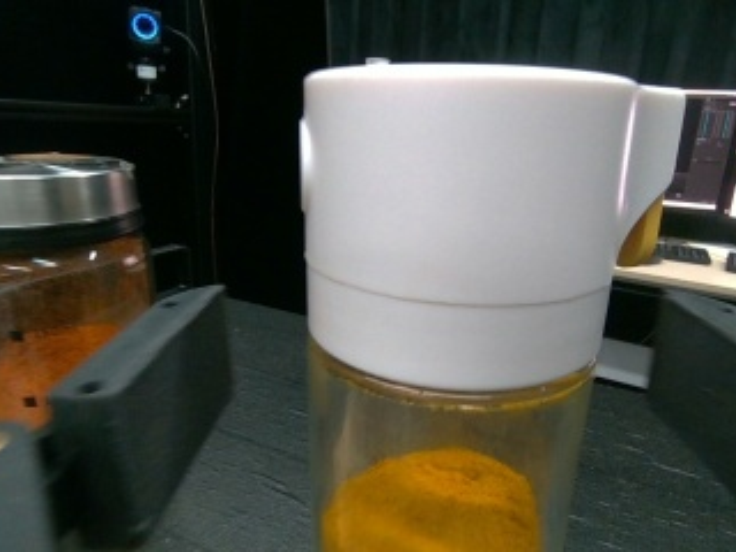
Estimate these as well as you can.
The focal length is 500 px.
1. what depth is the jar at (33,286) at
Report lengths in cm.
The depth is 13.5 cm.
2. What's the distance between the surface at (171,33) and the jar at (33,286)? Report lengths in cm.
About 112.8 cm, straight-line.
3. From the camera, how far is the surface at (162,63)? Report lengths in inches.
43.6 in, roughly.
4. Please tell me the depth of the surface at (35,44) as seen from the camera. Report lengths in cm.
Its depth is about 92.9 cm.
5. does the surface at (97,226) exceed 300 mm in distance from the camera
nope
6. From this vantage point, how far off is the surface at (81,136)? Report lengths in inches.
Close to 40.4 in.
